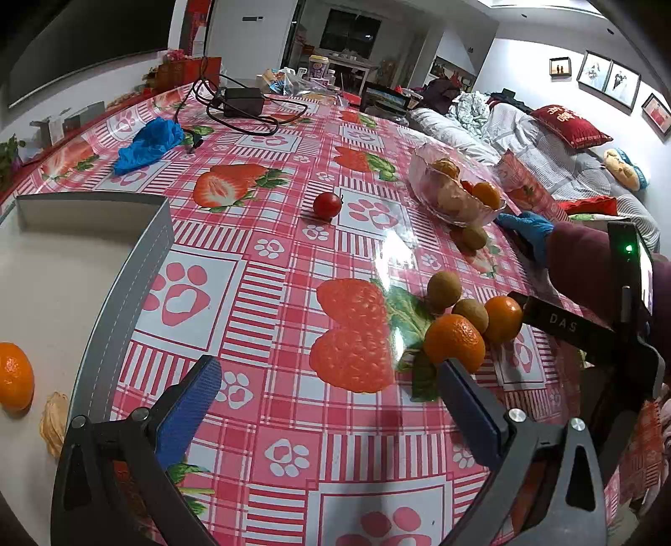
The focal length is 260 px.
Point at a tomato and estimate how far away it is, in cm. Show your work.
Pixel: (327, 205)
Opposite edges: (315, 199), (339, 211)
Size in pixels = sqrt((339 - 315)^2 + (211 - 199)^2) = 27 px
Actual size: about 2.1 cm
Depth = focal length * actual size / size in pixels = 260 * 2.1 / 27 = 20.2 cm
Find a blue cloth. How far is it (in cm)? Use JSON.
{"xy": [159, 135], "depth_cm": 20.7}
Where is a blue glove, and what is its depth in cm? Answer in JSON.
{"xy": [532, 226], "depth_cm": 26.0}
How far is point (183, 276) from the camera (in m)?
0.14
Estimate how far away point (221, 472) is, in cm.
8.1
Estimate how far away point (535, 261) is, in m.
0.27
